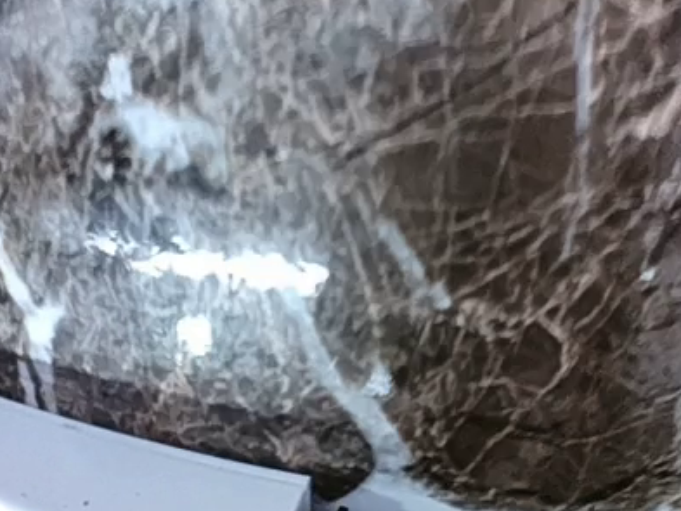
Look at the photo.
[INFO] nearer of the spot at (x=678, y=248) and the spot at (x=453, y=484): the spot at (x=678, y=248)
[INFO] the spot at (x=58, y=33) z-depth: 73 millimeters
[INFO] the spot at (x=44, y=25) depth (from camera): 73 millimeters
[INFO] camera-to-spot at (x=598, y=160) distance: 63 millimeters
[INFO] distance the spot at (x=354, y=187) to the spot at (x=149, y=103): 29 millimeters
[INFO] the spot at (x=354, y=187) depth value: 71 millimeters
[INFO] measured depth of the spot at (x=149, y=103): 73 millimeters
